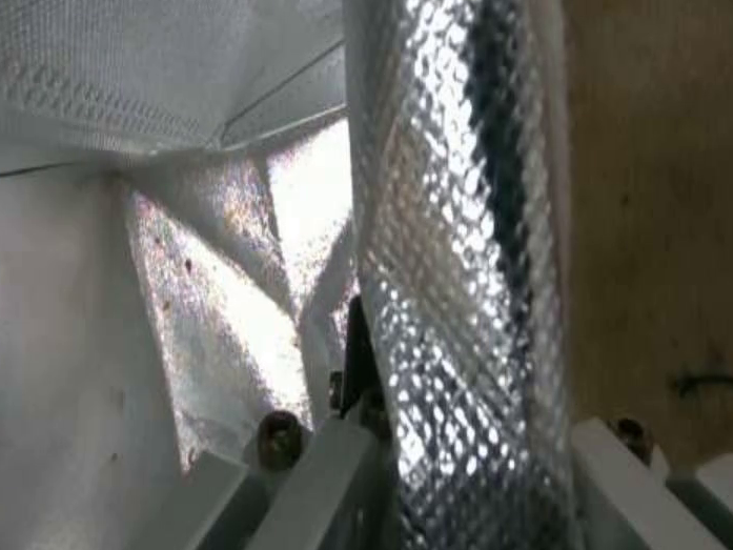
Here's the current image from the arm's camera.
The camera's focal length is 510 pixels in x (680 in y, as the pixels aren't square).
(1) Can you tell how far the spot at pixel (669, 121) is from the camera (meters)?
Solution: 0.879 metres.
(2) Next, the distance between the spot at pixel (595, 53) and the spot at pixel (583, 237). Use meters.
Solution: 0.281 metres.
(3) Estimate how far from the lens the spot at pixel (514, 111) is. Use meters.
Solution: 0.070 metres.
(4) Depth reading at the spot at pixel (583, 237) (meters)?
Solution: 0.832 metres.
